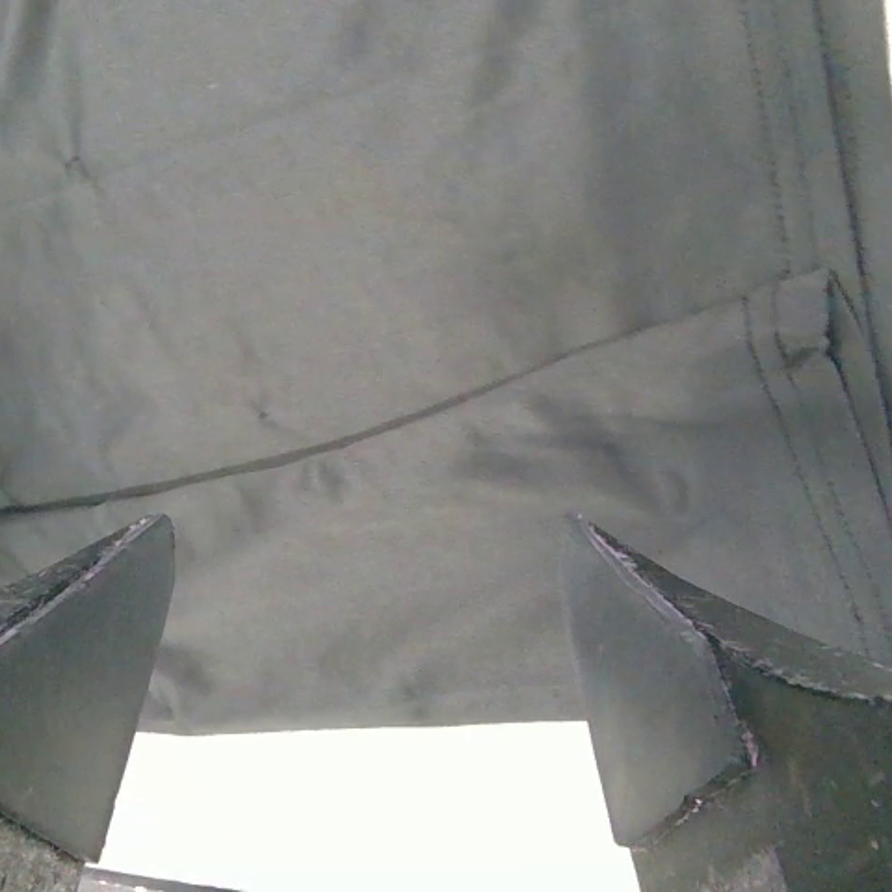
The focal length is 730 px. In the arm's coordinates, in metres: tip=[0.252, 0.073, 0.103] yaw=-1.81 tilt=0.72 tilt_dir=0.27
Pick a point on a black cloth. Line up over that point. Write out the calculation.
Black cloth: pixel (370, 288)
Going straight down, the gripper lands at: (492, 429)
Error right in the image ≈ -0.041 m
Error up in the image ≈ 0.043 m
Image right, in the arm's axes = (cos(yaw), sin(yaw)) = (cos(-1.81), sin(-1.81)) = (-0.237, -0.972)
Image up, in the arm's axes = (-sin(yaw), cos(yaw)) = (0.972, -0.237)
Move = error right · image right + error up · image up = -0.041 · (-0.237, -0.972) + 0.043 · (0.972, -0.237) = (0.052, 0.030) m
New position = tip + move = (0.252, 0.073) + (0.052, 0.030) = (0.304, 0.103) m
Length of the move = √(0.052² + 0.030²) = 0.060 m
Lined up to begin with (within 0.02 m)? 0.060 ≥ 0.02, so no
